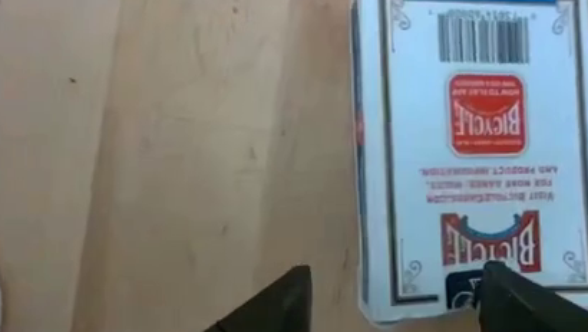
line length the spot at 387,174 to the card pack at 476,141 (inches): 1.0
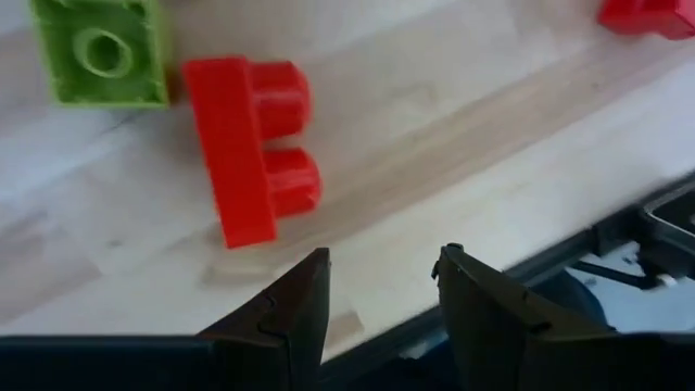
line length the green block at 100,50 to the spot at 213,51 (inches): 1.4
